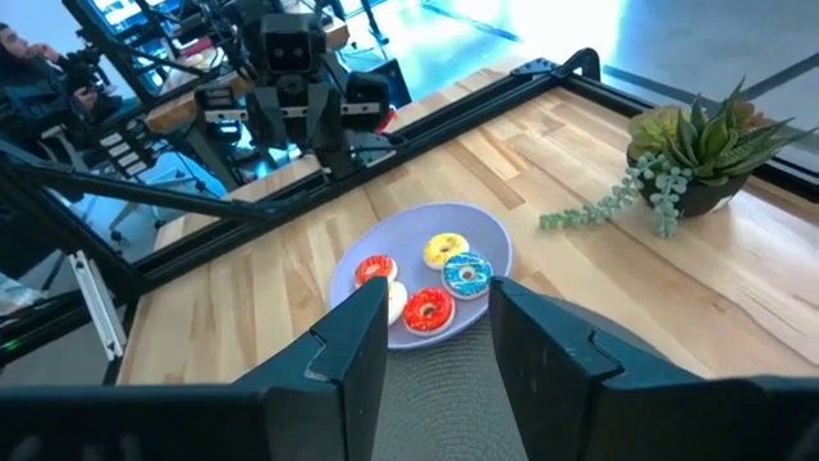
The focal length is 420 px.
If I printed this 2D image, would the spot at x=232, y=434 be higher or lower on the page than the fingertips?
lower
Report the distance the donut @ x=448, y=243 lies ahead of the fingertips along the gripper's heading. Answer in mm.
318 millimetres
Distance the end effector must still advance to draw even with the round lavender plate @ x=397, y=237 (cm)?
36.9 centimetres
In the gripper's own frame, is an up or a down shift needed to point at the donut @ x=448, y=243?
down
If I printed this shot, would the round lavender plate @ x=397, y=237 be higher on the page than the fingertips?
yes
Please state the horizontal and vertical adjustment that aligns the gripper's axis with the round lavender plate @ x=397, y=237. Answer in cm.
left: 2.4 centimetres / down: 12.8 centimetres
